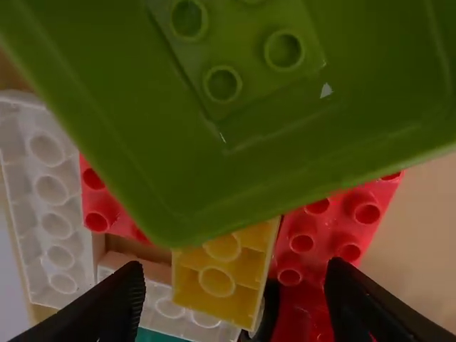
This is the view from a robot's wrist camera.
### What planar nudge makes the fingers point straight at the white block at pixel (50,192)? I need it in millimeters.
71 mm to the left, 20 mm up

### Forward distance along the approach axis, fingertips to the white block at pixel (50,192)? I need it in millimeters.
22 mm

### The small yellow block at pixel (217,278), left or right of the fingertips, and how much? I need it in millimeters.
6 mm to the left

